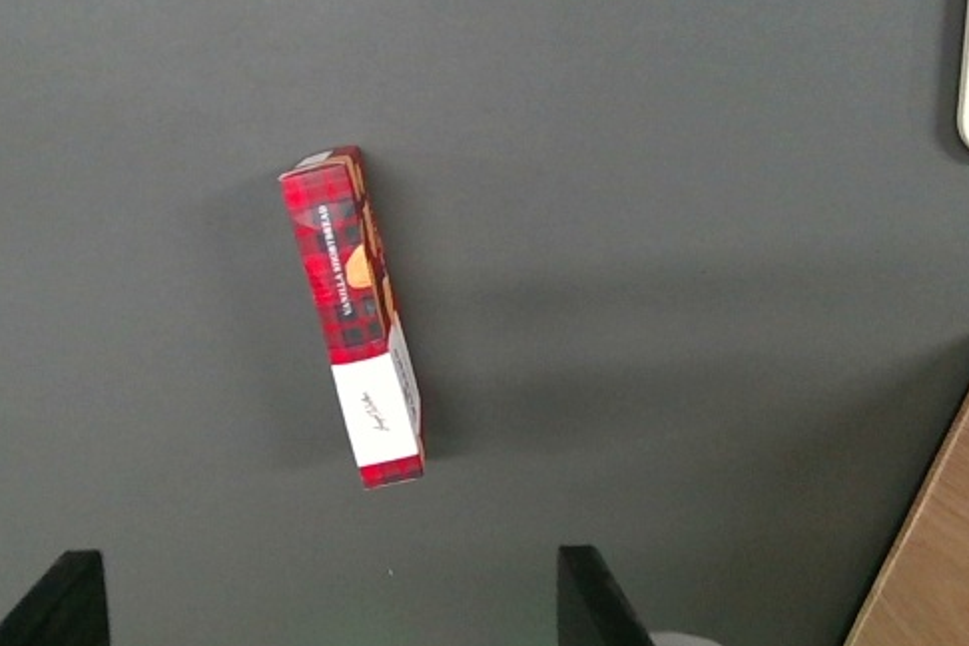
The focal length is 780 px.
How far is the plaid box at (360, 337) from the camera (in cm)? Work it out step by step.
Physical span ~ 21.4 cm
Opposite edges: (317, 154), (394, 480)
Apparent span = sqrt((394 - 317)**2 + (480 - 154)**2) = 335 px
Distance from the camera = focal length * physical span / apparent span = 780 * 21.4 / 335 = 49.8 cm
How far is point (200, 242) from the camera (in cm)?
57.2
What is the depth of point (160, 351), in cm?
59.7
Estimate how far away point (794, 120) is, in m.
0.536
